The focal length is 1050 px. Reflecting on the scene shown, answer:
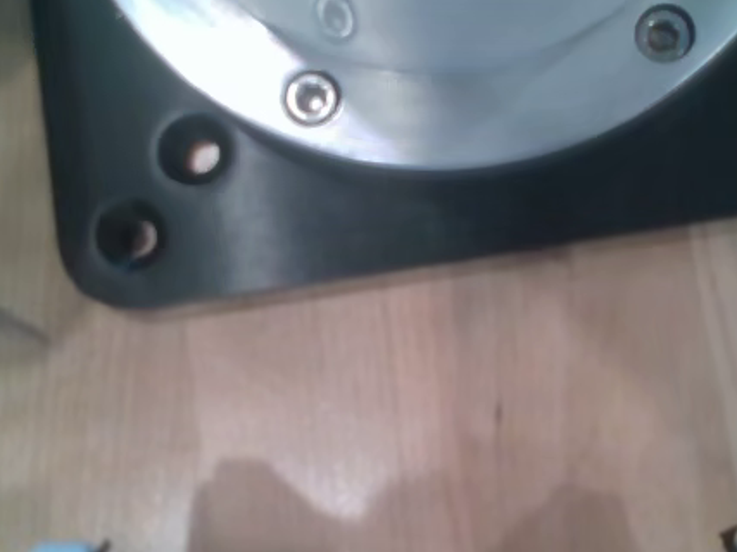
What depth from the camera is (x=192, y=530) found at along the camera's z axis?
17.4 cm

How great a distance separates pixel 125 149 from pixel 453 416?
7.0 centimetres

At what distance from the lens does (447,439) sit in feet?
0.55

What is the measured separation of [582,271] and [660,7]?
0.170 ft

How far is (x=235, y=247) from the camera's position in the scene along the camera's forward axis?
0.17 meters

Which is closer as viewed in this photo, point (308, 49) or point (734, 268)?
point (308, 49)

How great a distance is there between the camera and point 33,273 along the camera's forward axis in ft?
0.60

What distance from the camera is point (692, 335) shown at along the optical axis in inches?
6.44

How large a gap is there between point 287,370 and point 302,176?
33mm

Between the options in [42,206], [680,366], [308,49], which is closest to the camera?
[308,49]

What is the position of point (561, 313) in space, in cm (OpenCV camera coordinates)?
(3.1, 0.6, 16.7)

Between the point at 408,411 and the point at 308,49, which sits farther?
the point at 408,411

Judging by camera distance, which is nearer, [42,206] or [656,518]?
[656,518]

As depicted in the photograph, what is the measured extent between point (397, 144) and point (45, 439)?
0.08 meters

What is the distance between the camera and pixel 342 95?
0.509 feet

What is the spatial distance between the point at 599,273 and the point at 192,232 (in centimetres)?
6.7

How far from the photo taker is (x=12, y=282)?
18.3 centimetres

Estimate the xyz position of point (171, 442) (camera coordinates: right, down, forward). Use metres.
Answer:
(-0.032, 0.027, 0.176)

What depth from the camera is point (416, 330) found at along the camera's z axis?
17.1 cm

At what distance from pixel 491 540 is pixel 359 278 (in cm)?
4.7

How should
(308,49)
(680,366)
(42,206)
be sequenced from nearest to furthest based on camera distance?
1. (308,49)
2. (680,366)
3. (42,206)

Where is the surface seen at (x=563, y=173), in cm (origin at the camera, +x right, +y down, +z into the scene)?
(2.8, -1.5, 15.2)

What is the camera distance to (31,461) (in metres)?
0.18
